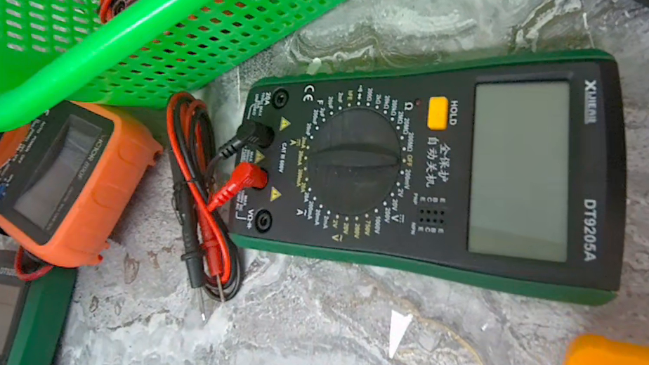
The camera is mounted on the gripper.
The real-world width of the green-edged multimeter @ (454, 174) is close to 7.9 cm.
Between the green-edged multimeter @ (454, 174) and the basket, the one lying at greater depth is the basket.
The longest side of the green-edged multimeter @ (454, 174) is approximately 14.9 cm.
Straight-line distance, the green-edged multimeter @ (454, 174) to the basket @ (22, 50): 24.4 cm.
